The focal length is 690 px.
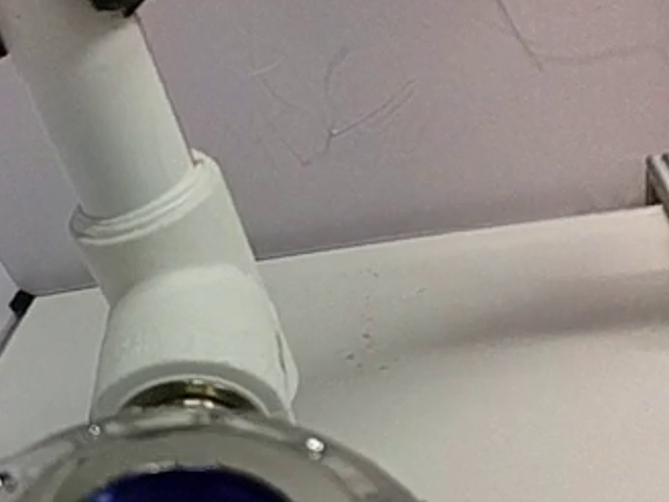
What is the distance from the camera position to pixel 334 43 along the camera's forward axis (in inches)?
24.19

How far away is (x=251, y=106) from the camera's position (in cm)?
65.5

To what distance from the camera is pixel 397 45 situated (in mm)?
610

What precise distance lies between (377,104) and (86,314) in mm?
386

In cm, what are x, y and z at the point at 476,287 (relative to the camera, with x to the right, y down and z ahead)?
(12.5, 3.0, 59.9)

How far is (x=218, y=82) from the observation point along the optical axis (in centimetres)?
64.3

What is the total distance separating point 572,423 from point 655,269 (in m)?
0.184

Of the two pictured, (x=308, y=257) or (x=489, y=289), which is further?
(x=308, y=257)

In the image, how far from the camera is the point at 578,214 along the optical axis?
68.3 centimetres

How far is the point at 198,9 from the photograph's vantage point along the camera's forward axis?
60.2 centimetres

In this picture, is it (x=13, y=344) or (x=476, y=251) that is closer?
(x=476, y=251)

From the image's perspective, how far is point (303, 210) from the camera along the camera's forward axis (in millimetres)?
715

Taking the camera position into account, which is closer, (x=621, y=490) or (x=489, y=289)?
(x=621, y=490)

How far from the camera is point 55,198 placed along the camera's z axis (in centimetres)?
73.4

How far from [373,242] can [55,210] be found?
359mm

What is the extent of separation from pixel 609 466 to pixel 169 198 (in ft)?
1.303

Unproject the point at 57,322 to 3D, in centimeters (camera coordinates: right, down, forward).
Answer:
(-31.2, 7.8, 73.5)
